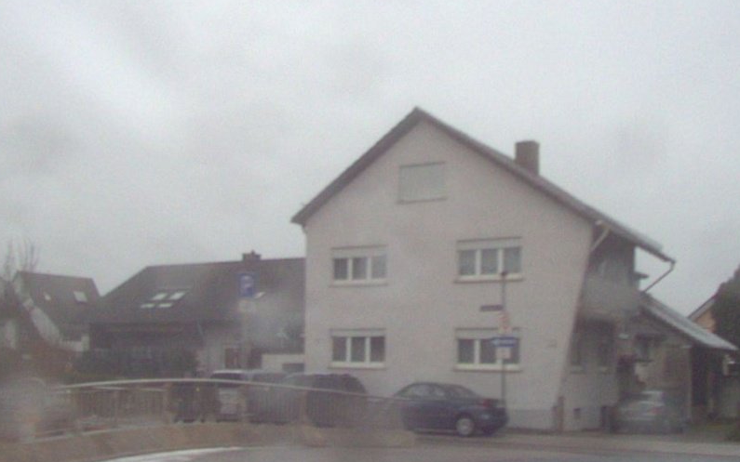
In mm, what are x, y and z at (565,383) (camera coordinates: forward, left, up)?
(28467, -6027, -4562)

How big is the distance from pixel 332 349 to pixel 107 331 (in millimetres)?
23046

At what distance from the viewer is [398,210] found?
31.4 m

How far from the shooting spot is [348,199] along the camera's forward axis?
3239cm

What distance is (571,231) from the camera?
28.4 metres

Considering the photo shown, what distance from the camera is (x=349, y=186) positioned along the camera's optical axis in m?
32.4

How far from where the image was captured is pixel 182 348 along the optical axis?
1839 inches

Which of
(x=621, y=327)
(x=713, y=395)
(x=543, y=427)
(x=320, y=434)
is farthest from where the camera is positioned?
(x=713, y=395)

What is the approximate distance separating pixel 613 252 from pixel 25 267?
20471mm

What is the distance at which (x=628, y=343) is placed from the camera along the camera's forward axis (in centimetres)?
3580

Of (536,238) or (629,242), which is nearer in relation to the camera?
(536,238)

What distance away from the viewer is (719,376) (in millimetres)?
47608

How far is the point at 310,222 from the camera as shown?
1301 inches

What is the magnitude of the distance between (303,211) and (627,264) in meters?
12.7

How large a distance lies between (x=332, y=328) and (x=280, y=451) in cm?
1764

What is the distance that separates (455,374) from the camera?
2962 cm

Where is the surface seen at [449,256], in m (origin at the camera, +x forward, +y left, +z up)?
(30.18, -2.55, -0.80)

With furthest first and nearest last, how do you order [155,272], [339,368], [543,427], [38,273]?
[155,272] > [339,368] > [38,273] > [543,427]

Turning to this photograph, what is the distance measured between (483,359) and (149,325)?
25076 mm

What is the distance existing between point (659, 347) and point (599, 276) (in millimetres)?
11579

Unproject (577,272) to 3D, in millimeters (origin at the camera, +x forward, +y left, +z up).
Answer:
(28092, -6210, -1258)

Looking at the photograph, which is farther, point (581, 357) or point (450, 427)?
point (581, 357)
